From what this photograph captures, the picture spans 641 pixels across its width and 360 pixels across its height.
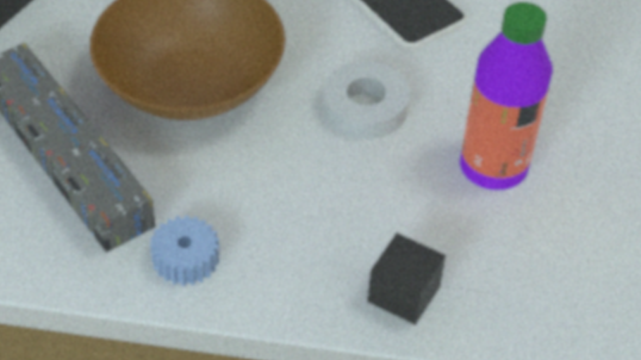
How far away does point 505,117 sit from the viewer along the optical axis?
92.4 cm

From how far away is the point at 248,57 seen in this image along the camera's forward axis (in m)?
1.057

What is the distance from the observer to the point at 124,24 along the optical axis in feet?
3.456

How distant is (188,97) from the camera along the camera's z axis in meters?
1.036

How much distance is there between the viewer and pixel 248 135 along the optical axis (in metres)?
1.016

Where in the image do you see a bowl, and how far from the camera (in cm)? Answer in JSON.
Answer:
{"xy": [186, 47], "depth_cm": 107.4}

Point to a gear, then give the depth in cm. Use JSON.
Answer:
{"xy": [185, 250], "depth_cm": 91.2}

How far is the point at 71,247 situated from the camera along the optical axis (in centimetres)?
93.5
